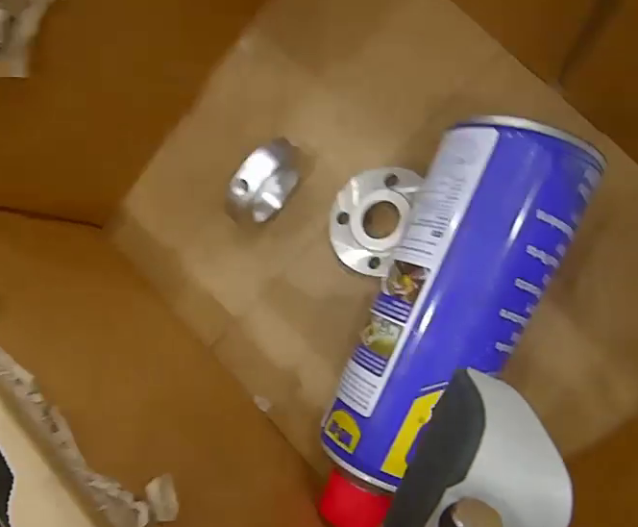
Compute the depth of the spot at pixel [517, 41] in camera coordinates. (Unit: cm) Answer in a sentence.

The spot at pixel [517, 41] is at a depth of 25 centimetres.

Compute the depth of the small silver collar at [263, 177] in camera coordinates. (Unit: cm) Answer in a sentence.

The small silver collar at [263, 177] is at a depth of 27 centimetres.

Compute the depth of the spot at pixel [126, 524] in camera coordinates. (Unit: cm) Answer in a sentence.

The spot at pixel [126, 524] is at a depth of 15 centimetres.

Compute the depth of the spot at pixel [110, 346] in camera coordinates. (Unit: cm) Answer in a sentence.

The spot at pixel [110, 346] is at a depth of 22 centimetres.

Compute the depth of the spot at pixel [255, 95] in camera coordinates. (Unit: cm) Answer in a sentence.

The spot at pixel [255, 95] is at a depth of 29 centimetres.

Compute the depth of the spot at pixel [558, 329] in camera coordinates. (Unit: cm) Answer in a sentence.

The spot at pixel [558, 329] is at a depth of 26 centimetres.

